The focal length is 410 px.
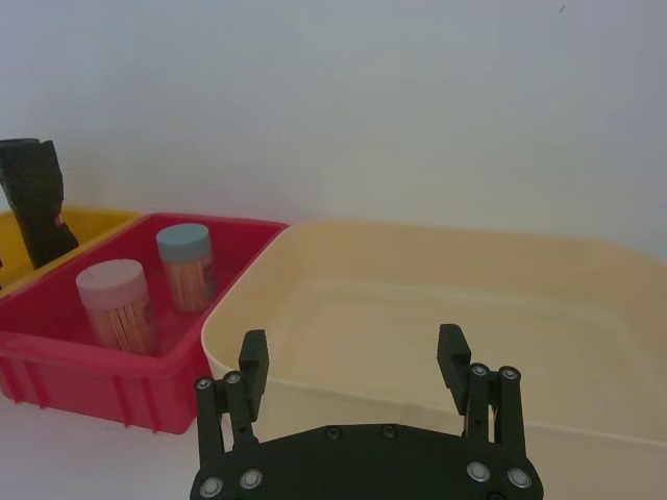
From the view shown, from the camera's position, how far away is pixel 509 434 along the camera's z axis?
12.4cm

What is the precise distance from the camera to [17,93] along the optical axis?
48.0 cm

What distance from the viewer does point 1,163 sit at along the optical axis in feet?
1.293

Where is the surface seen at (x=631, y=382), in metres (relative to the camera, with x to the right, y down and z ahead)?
(0.243, 0.109, 0.333)

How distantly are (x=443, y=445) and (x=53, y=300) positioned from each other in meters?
0.372

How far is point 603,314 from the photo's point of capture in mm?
407

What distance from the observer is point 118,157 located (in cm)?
48.8

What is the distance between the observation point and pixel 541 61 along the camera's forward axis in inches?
14.06

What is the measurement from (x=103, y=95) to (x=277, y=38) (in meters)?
0.217

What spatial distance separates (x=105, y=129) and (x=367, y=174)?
1.018ft

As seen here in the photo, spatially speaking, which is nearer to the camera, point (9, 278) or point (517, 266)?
point (517, 266)

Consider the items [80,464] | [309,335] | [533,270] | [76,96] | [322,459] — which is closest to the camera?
[322,459]

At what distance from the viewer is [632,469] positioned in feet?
0.621

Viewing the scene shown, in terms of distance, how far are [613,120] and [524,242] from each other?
0.132 m

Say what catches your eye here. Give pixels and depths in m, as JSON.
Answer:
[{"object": "cream tub", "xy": [417, 250], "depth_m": 0.439}]

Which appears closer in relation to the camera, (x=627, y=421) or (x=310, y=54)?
(x=627, y=421)

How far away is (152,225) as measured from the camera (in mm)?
480

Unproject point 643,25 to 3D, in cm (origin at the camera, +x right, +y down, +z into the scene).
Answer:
(25.3, -18.3, 33.3)
